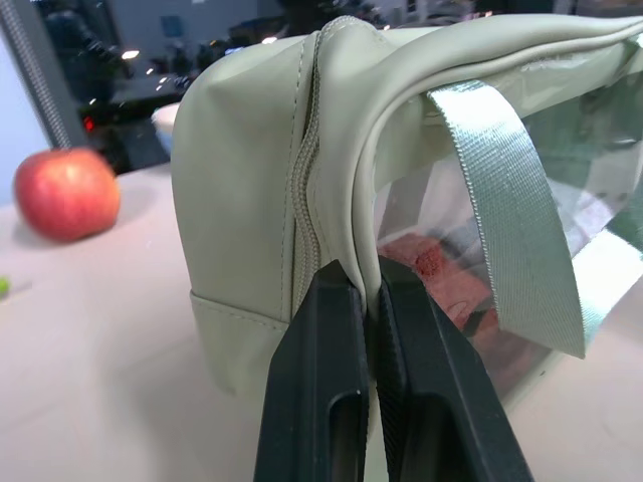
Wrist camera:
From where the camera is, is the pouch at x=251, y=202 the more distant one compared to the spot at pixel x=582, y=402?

Nope.

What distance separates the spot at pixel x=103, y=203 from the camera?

37.7 centimetres from the camera.

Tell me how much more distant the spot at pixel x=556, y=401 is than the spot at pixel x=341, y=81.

The spot at pixel x=556, y=401 is farther by 9.0 centimetres.

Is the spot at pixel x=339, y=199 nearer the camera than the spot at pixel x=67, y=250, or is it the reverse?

Should be the spot at pixel x=339, y=199.

